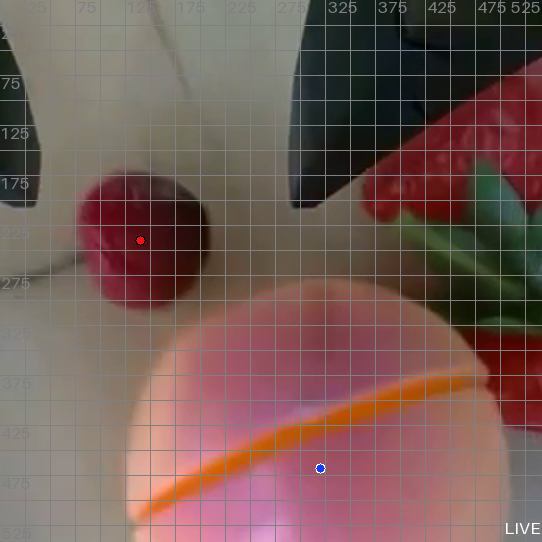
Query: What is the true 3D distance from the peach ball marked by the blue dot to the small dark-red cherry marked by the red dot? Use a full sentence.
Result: The distance from the peach ball marked by the blue dot to the small dark-red cherry marked by the red dot is 50mm.
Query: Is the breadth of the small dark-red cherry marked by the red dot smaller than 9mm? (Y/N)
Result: N
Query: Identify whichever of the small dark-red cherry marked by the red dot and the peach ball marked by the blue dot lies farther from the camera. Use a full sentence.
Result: Of the small dark-red cherry marked by the red dot and the peach ball marked by the blue dot, the more remote from the camera is the small dark-red cherry.
